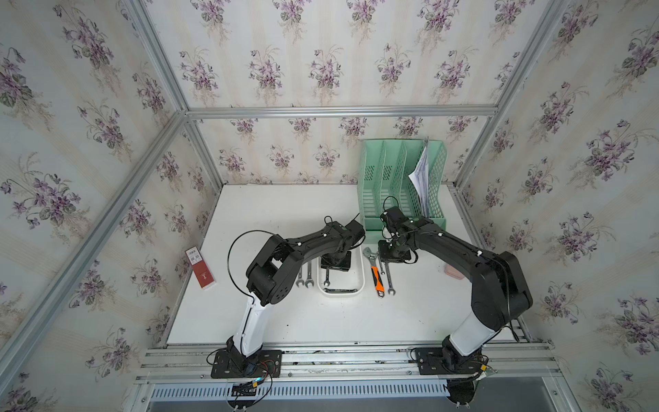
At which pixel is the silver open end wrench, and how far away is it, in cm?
(391, 289), 89.4 cm
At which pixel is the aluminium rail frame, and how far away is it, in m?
(308, 369), 0.741 m
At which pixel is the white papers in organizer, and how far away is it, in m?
(419, 175), 0.883 m
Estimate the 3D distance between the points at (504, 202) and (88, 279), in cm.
133.2
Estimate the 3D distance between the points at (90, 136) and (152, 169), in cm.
16.9
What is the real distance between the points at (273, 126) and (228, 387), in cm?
91.5
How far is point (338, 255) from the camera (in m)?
0.79
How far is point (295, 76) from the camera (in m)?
0.90
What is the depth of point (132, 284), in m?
0.73
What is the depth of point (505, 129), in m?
0.97
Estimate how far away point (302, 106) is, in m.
0.98
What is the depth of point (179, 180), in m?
0.96
